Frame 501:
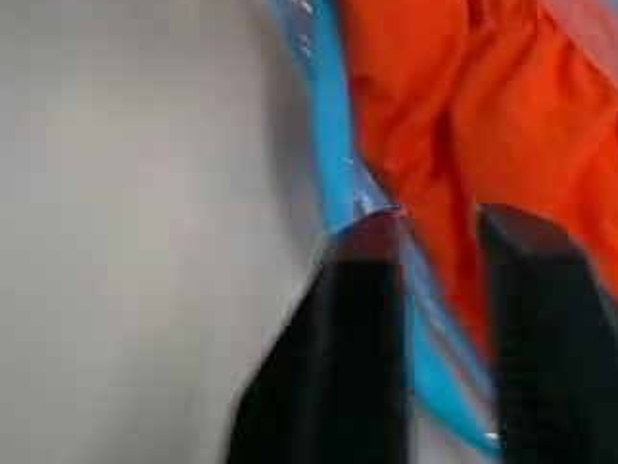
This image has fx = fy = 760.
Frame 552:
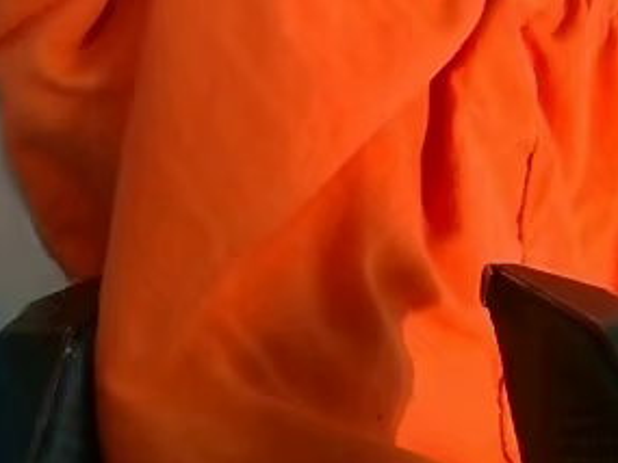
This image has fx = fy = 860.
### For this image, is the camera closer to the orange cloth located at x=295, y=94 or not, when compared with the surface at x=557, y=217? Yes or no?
Yes.

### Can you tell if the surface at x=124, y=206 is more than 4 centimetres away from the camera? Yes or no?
Yes.

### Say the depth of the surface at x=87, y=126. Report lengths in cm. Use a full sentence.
The estimated depth of the surface at x=87, y=126 from the camera is 8.9 centimetres.

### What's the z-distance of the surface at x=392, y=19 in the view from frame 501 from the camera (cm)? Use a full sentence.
In camera coordinates, the surface at x=392, y=19 in the view from frame 501 has a depth of 18.5 centimetres.

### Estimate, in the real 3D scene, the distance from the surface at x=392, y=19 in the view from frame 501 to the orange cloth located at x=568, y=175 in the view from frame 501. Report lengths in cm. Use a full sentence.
The real-world distance between the surface at x=392, y=19 in the view from frame 501 and the orange cloth located at x=568, y=175 in the view from frame 501 is approximately 5.9 centimetres.

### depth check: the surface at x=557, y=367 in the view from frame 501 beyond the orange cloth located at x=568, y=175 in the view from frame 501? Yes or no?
No.

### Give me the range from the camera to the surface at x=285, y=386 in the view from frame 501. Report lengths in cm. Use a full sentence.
The z-distance from the camera to the surface at x=285, y=386 in the view from frame 501 is 7.0 centimetres.

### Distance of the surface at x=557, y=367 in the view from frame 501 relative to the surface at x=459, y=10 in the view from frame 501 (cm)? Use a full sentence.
The Euclidean distance from the surface at x=459, y=10 in the view from frame 501 to the surface at x=557, y=367 in the view from frame 501 measures 14.6 centimetres.

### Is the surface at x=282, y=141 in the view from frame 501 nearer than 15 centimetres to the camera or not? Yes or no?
No.

